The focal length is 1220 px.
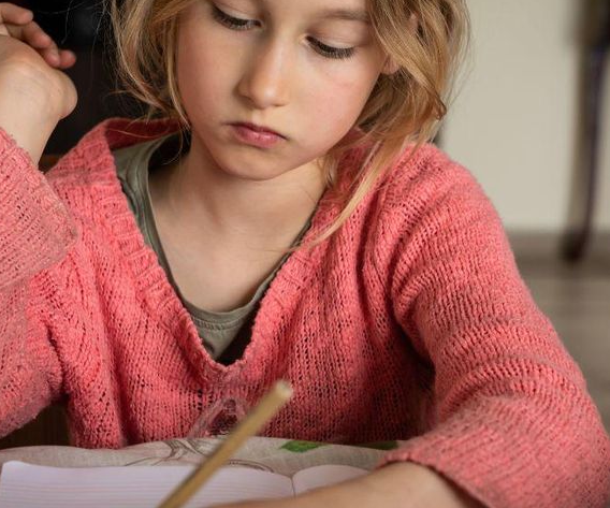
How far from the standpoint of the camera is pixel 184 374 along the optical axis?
1.05 meters

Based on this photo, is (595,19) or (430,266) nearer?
(430,266)

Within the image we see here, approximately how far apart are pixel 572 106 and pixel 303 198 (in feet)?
8.73

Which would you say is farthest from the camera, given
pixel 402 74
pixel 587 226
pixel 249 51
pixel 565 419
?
pixel 587 226

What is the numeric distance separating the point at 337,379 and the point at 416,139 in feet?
0.73

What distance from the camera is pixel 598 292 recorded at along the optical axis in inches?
126

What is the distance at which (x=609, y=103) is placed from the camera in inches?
143

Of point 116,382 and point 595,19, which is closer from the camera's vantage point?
point 116,382

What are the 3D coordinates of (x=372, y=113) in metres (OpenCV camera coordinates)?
(0.06, -0.13, 1.09)

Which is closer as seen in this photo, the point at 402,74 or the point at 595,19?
the point at 402,74

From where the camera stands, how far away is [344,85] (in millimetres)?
936

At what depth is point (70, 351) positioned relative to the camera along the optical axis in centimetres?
99

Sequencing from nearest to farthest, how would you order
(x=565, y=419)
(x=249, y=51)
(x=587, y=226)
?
1. (x=565, y=419)
2. (x=249, y=51)
3. (x=587, y=226)

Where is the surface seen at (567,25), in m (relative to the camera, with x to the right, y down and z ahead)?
(0.77, -0.67, 3.53)

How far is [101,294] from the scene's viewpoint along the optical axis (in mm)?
1042

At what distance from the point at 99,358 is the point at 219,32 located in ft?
0.95

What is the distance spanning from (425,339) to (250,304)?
0.20 meters

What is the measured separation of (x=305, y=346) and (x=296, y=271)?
2.6 inches

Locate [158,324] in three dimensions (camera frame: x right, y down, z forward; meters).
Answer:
(-0.12, 0.06, 1.04)

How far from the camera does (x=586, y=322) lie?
293 cm

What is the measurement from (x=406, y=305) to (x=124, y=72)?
0.33 metres

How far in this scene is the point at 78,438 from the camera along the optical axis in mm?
1040

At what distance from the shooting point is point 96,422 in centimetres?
102
